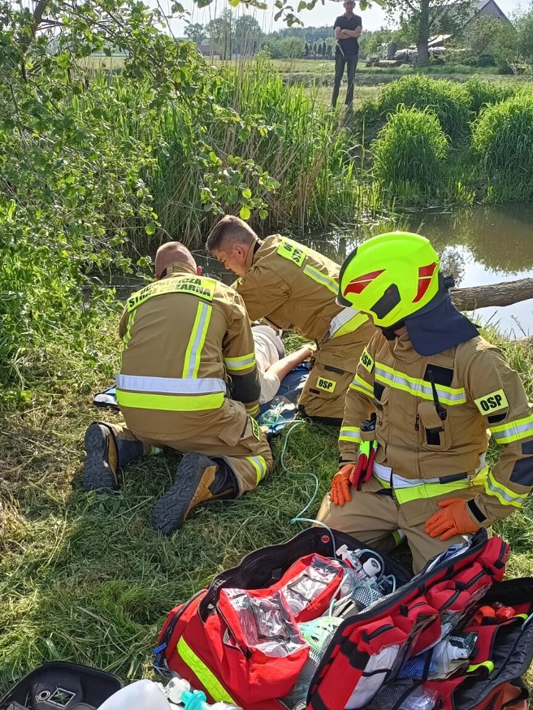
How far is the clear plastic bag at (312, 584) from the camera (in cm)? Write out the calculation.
Edges: (339, 564), (291, 612)
Physical size ≈ 30.6 cm
Size in the image = √((339 − 291)² + (612 − 564)²) = 68 px
Focal length ≈ 670 px
Distance = focal length × physical size / size in the image = 670 × 30.6 / 68 = 301.5 cm
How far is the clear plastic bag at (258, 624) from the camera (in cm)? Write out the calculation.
Edges: (220, 596), (306, 648)
Physical size ≈ 41.9 cm
Size in the image = √((306 − 220)² + (648 − 596)²) = 100 px
Distance = focal length × physical size / size in the image = 670 × 41.9 / 100 = 280.7 cm
